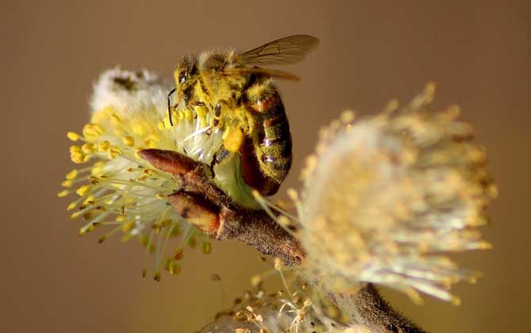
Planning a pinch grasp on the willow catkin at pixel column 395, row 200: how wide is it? 13 millimetres
